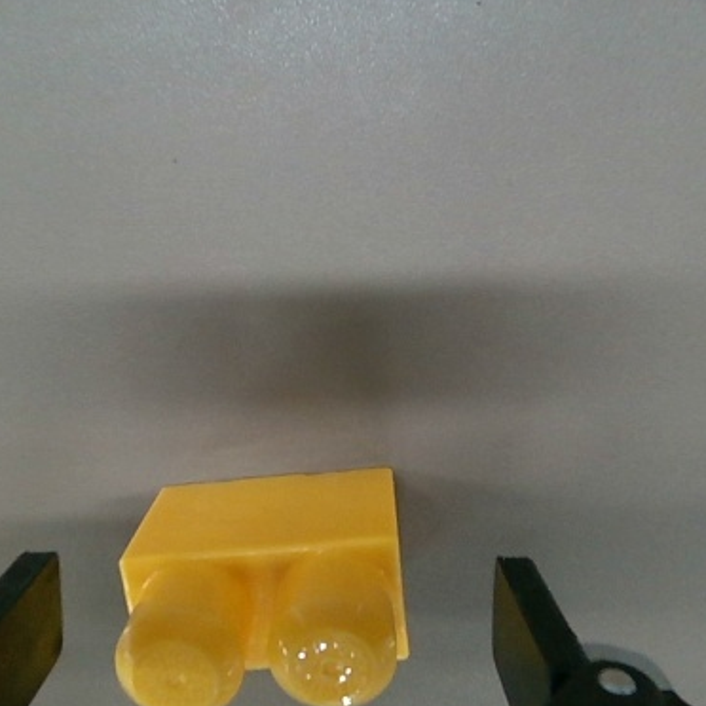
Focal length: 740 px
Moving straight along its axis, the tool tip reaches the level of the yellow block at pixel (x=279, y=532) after 7 millimetres.
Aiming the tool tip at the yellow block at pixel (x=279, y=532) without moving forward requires 1 millimetre to the left and 7 millimetres up.
